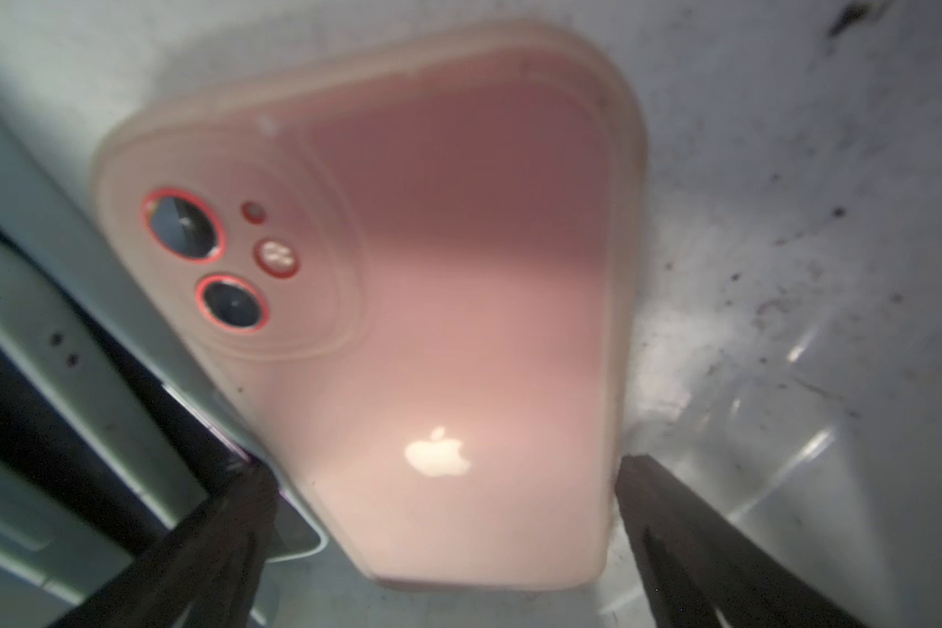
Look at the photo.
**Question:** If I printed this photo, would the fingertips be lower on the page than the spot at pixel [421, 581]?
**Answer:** no

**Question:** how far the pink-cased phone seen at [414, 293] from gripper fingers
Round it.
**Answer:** 2in

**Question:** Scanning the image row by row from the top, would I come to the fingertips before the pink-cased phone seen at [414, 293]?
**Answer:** no

